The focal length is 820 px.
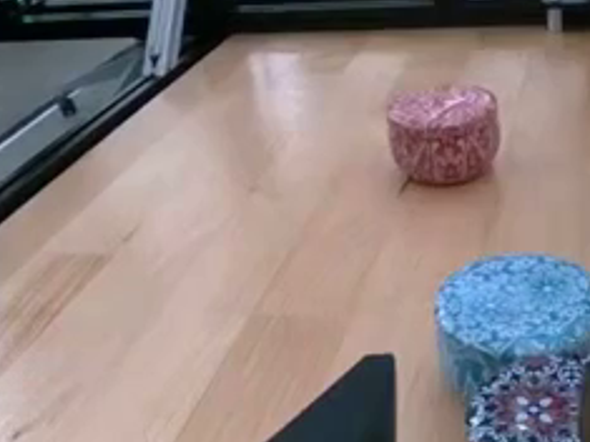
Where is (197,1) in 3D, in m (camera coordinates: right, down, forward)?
(-0.082, -0.194, 0.758)

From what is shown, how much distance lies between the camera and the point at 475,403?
0.24 m

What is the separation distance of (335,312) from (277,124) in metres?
0.23

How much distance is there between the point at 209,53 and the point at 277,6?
78mm

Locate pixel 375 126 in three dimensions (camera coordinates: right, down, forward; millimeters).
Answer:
(54, -61, 534)

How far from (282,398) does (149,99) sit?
0.40m

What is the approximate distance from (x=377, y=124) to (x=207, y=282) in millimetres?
189

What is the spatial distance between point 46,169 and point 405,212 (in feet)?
0.82

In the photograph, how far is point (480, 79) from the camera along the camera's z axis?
0.58 metres

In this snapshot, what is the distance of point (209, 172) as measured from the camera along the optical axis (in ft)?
1.69

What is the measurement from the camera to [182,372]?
34.4 centimetres

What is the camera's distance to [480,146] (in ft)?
1.42

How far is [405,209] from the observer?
0.43 metres

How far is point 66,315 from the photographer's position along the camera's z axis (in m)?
0.40

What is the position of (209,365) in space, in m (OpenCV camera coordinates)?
(-0.034, 0.060, 0.346)

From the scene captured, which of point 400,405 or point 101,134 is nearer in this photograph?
point 400,405

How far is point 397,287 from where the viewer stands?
36.9 cm

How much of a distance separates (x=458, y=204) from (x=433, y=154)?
0.098 feet

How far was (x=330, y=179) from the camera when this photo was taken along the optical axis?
0.48 meters
